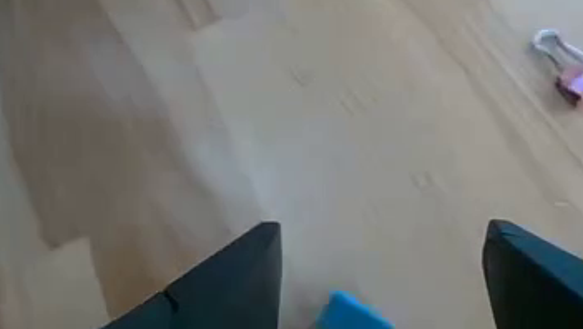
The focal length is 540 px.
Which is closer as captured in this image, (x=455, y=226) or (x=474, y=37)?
(x=455, y=226)

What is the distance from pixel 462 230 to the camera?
0.124 metres

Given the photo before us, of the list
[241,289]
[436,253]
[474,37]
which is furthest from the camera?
[474,37]

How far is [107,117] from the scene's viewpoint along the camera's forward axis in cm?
14.9

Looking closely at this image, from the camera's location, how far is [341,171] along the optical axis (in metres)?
0.134

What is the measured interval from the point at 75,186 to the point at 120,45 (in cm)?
4.3

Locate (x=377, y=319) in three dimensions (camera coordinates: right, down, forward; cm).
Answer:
(1.9, 3.3, 11.5)

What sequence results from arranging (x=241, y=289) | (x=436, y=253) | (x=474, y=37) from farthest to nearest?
1. (x=474, y=37)
2. (x=436, y=253)
3. (x=241, y=289)

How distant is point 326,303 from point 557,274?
0.055 m

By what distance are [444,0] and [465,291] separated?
0.082 metres

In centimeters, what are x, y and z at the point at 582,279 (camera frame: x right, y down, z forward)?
(4.3, 1.7, 7.7)

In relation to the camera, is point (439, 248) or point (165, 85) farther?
point (165, 85)

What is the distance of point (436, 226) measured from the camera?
0.125 metres

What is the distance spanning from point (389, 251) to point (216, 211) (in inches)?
1.68

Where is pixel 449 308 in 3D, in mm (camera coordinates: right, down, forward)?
(35, 32, 117)

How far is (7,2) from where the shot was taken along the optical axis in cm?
17.1

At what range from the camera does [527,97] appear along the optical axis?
135mm

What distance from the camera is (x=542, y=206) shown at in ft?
0.405

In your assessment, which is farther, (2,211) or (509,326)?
(2,211)

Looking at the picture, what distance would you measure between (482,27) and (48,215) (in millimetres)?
124

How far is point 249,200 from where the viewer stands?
0.134 m

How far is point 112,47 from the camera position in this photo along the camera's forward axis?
0.159 meters
